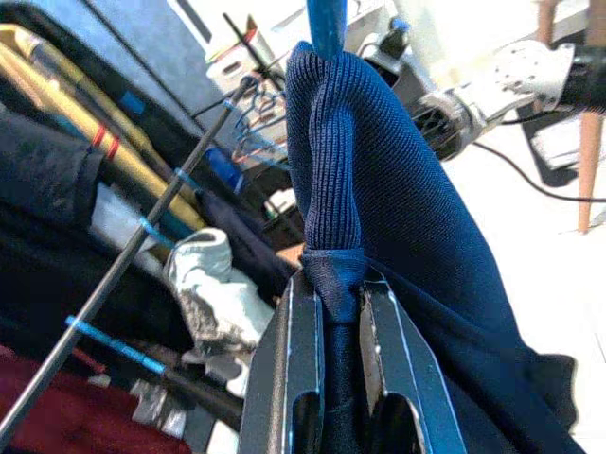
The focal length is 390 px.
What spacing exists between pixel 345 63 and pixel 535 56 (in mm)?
360

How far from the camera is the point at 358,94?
0.274ft

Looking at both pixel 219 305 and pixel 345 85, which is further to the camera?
pixel 219 305

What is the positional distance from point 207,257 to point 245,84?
0.45 meters

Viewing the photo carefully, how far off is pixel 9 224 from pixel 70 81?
0.872ft

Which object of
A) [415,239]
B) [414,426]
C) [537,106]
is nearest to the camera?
[414,426]

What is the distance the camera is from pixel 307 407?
0.06m

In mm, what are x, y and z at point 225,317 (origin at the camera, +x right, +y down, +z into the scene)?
(-111, 129, 538)

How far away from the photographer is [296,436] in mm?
63

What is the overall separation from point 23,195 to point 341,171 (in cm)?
57.0

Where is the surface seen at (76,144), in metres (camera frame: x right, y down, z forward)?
(-0.315, -0.112, 0.527)

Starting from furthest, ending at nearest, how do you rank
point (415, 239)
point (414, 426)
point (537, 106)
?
point (537, 106) → point (415, 239) → point (414, 426)

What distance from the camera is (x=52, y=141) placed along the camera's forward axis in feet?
1.68

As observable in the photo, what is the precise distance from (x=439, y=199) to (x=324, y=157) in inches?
1.48

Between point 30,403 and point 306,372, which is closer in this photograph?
point 306,372

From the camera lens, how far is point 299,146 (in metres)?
0.09

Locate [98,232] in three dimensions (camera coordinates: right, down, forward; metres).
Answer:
(-0.305, 0.010, 0.564)

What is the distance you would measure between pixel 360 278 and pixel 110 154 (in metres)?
0.66

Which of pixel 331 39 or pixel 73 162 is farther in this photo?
pixel 73 162

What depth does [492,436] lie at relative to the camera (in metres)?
0.10

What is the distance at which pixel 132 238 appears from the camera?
52.9 cm

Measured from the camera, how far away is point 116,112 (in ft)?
2.28

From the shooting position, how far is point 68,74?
627 millimetres
